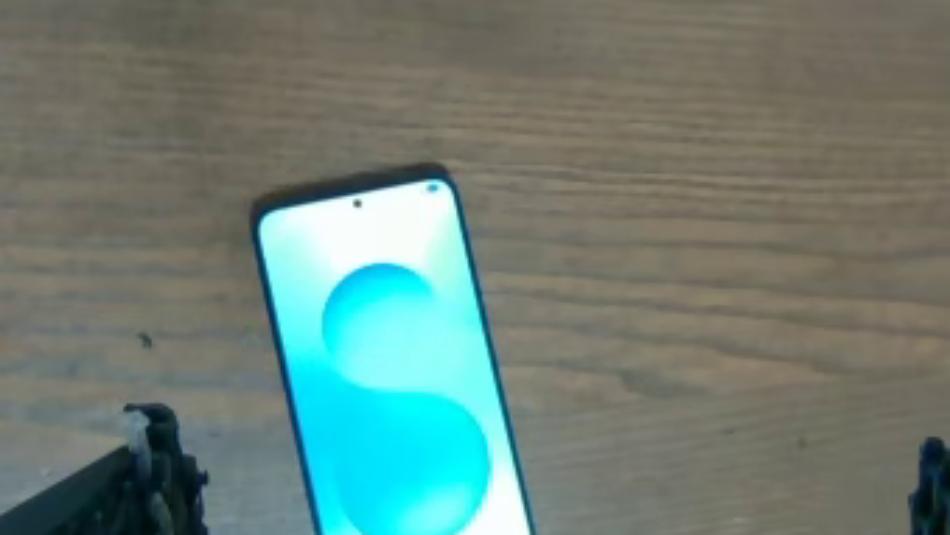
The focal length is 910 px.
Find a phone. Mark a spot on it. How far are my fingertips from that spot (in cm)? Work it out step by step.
Where the fingertips would meet: at (553, 502), depth ~ 9.5 cm
Phone: at (393, 410), depth ~ 32.1 cm
Forward = object depth - fingertip depth = 32.1 - 9.5 = 22.6 cm
Right of the fingertips ~ -5.9 cm
Down from the fingertips ~ 4.8 cm
Straight-line distance = sqrt(forward**2 + right**2 + down**2) = sqrt(22.6**2 + (-5.9)**2 + 4.8**2) = 23.8 cm
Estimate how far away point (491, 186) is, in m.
0.358
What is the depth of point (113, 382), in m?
0.299
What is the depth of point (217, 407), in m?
0.309
